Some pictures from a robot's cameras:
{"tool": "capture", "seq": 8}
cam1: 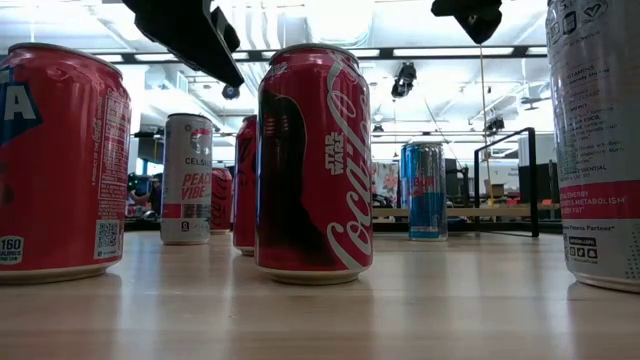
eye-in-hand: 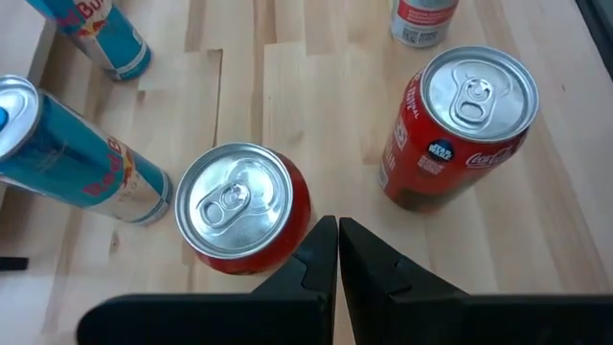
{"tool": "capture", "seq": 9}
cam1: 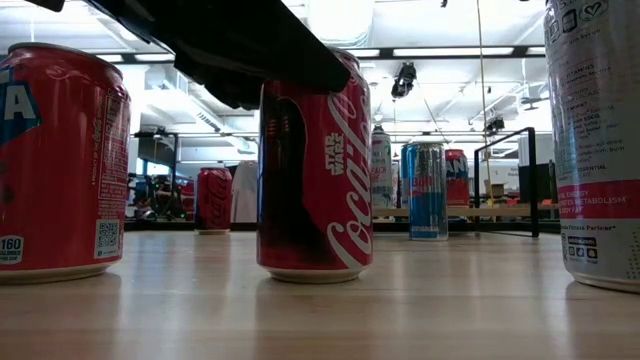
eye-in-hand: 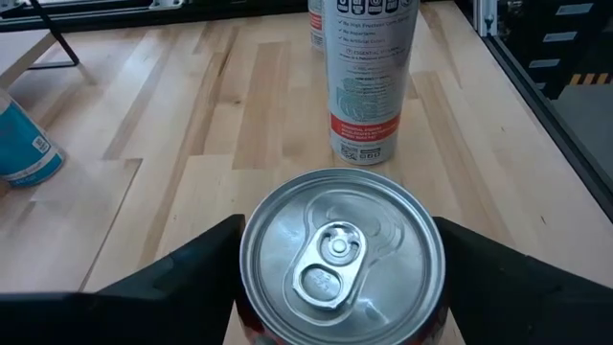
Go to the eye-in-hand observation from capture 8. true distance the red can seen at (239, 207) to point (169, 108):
8.5 inches.
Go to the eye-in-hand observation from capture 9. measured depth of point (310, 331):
2.8 inches.
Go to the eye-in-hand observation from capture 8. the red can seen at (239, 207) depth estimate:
5.3 inches.
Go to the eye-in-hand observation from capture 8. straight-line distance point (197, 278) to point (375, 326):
8.5 inches.
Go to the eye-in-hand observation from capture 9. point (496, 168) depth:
9.6 inches.
